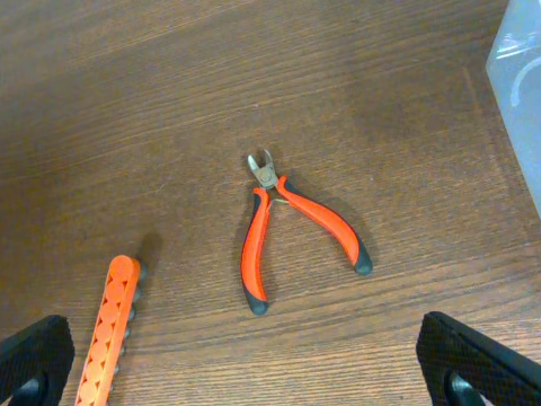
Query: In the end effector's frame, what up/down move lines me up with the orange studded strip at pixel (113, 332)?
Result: 11.1cm down
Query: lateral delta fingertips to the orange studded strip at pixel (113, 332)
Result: 8.9cm to the left
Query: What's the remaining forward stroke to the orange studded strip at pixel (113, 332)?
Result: 11.0cm
